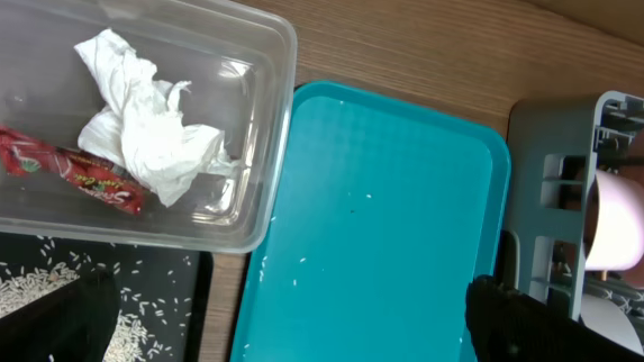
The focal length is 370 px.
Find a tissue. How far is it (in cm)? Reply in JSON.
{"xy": [137, 135], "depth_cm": 30.1}
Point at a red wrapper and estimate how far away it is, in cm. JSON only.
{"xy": [29, 155], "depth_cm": 30.0}
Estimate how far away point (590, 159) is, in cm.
37.9
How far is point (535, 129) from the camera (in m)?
0.443
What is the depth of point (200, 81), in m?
0.365
